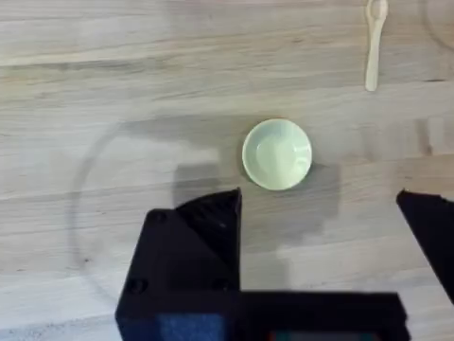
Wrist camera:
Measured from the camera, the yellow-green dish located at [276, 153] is 39.3 centimetres away.
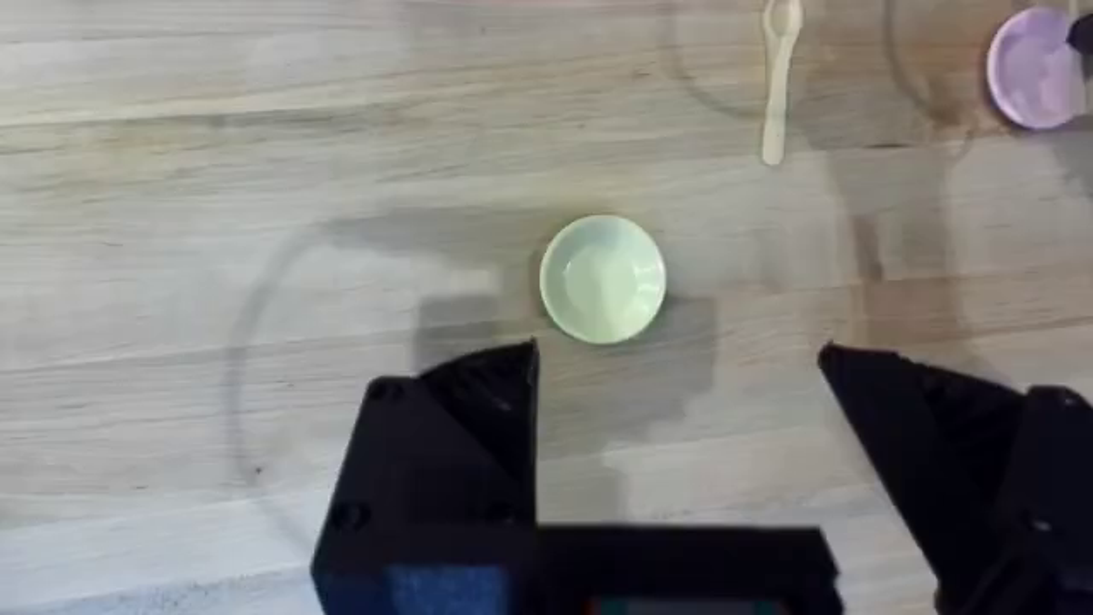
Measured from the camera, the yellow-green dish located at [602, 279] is 39.3 centimetres away.
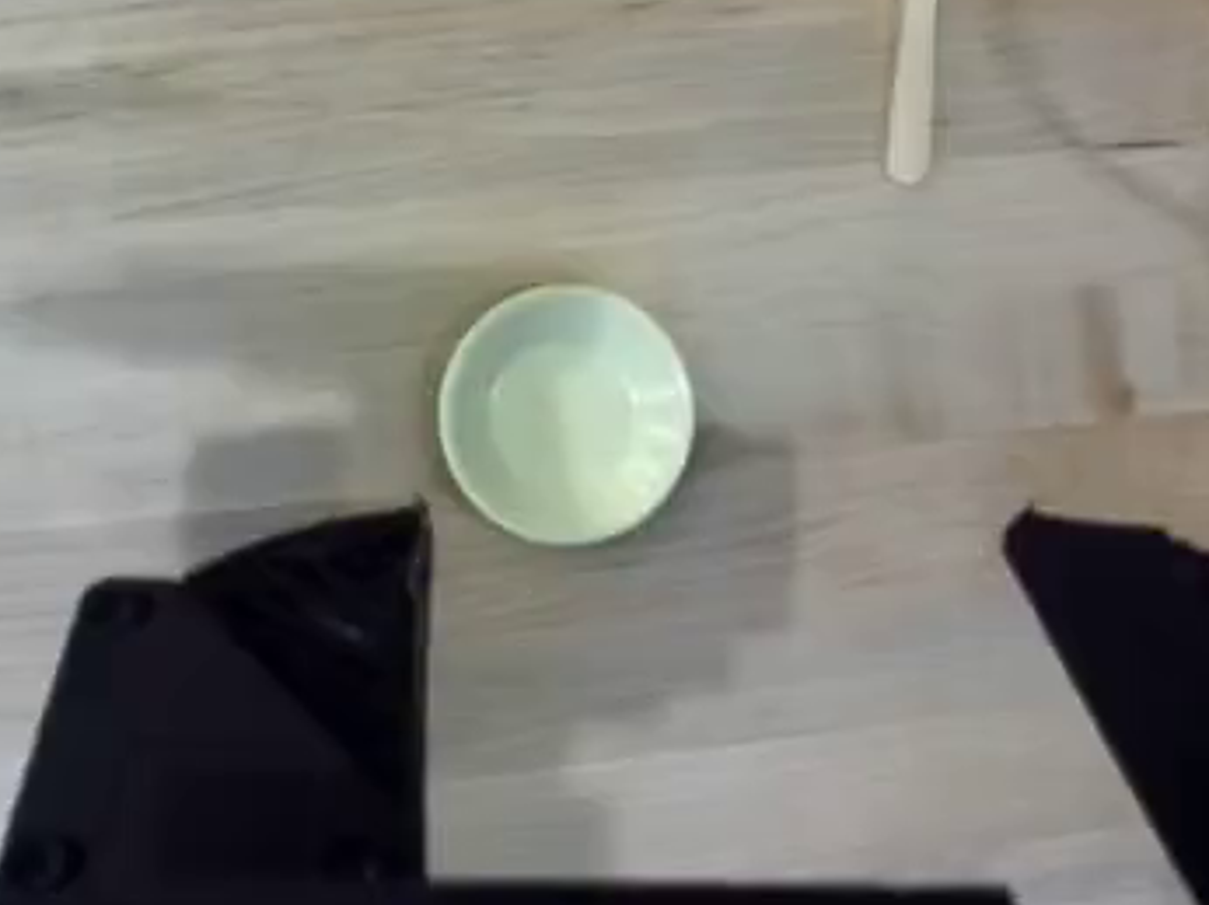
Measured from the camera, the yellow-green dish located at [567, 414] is 39.8 centimetres away.
